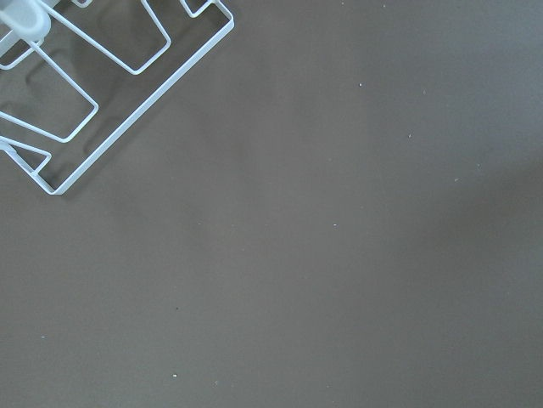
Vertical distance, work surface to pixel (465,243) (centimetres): 0
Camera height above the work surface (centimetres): 36
